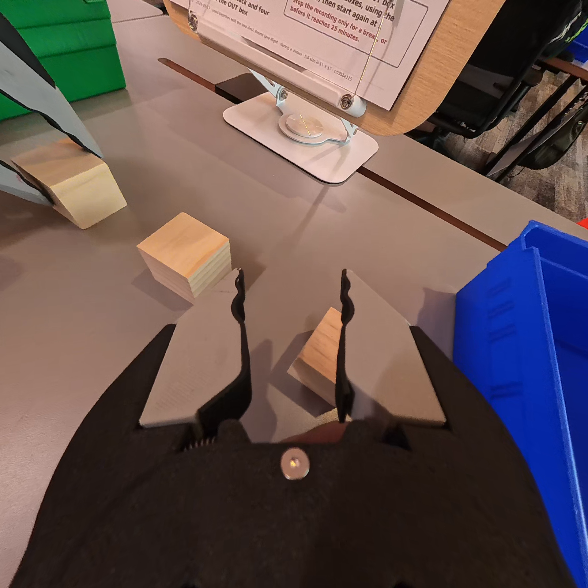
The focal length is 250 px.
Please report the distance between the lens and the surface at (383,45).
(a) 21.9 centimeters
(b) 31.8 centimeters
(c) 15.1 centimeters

(a) 21.9 centimeters

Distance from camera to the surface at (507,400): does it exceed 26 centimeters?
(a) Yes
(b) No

(b) No

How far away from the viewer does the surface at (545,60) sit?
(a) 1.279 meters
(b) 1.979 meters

(a) 1.279 meters

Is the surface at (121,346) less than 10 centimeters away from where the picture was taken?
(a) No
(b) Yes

(a) No

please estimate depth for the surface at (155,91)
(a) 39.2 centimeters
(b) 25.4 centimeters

(a) 39.2 centimeters

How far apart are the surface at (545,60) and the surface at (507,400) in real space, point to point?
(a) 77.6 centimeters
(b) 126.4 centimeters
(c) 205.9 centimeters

(c) 205.9 centimeters

